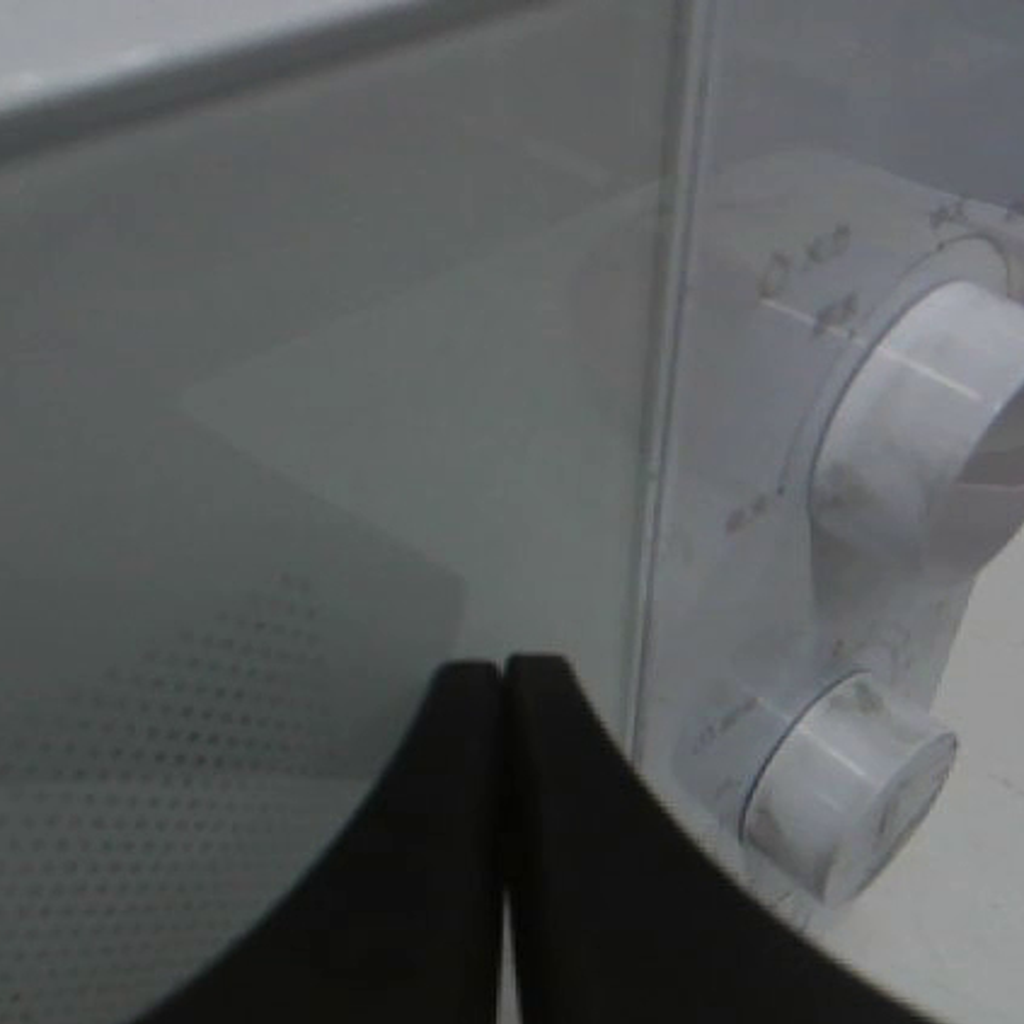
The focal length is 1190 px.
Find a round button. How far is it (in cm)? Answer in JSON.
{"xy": [850, 785], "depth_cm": 18.7}
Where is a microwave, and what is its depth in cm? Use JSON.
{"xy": [216, 374], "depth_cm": 8.8}
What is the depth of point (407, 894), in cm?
7.8
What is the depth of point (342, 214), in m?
0.089
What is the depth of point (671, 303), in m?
0.121
